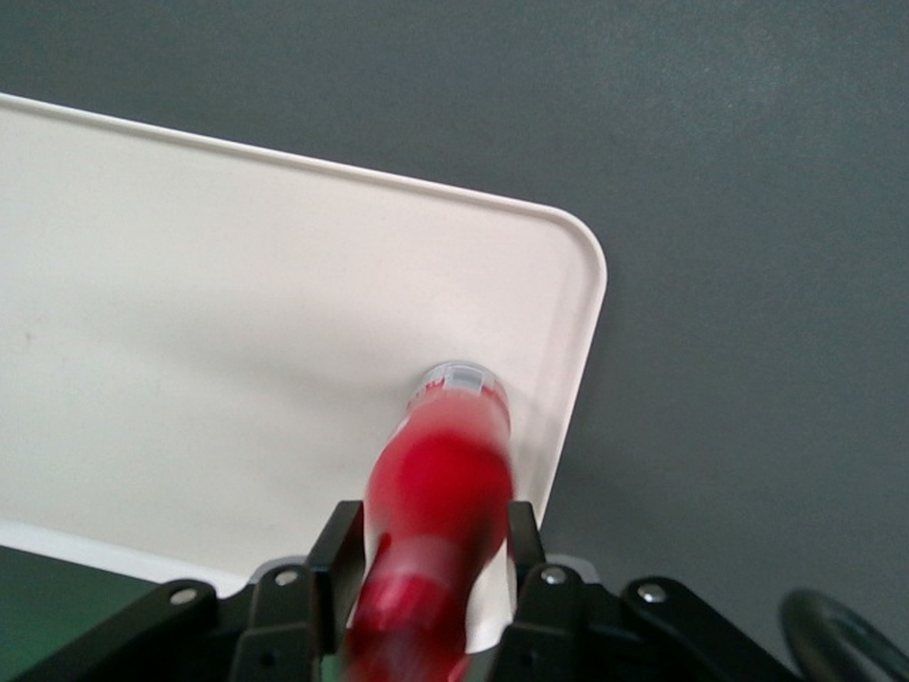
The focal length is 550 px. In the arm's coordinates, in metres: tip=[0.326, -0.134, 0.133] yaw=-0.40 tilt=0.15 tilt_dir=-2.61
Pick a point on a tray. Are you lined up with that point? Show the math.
Tray: at (213, 327)
Where the gripper would land: (465, 381)
Offset right in the image ≈ -0.131 m
Offset up in the image ≈ 0.030 m
Image right, in the arm's axes = (cos(yaw), sin(yaw)) = (cos(-0.40), sin(-0.40)) = (0.921, -0.389)
Image up, in the arm's axes = (-sin(yaw), cos(yaw)) = (0.389, 0.921)
Move = offset right · image right + offset up · image up = -0.131 · (0.921, -0.389) + 0.030 · (0.389, 0.921) = (-0.109, 0.079) m
Goal = tip + move = (0.326, -0.134) + (-0.109, 0.079) = (0.217, -0.055) m
Distance to move = √((-0.109)² + 0.079²) = 0.135 m
Lined up (within 0.02 m)? 0.135 ≥ 0.02, so no
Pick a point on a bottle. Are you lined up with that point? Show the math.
Bottle: at (441, 483)
Where the gripper would land: (465, 381)
Offset right in the image ≈ 0.005 m (measured in the arm's xy plane; from this camera angle, the point appears left of the landing spot)
Offset up in the image ≈ 0.018 m (measured in the arm's xy plane; from this camera angle, the point appears below the landing spot)
Image right, in the arm's axes = (cos(yaw), sin(yaw)) = (cos(-0.40), sin(-0.40)) = (0.921, -0.389)
Image up, in the arm's axes = (-sin(yaw), cos(yaw)) = (0.389, 0.921)
Move = offset right · image right + offset up · image up = 0.005 · (0.921, -0.389) + 0.018 · (0.389, 0.921) = (0.012, 0.015) m
Goal = tip + move = (0.326, -0.134) + (0.012, 0.015) = (0.338, -0.119) m
Distance to move = √(0.012² + 0.015²) = 0.019 m
Lined up (within 0.02 m)? 0.019 < 0.02, so yes
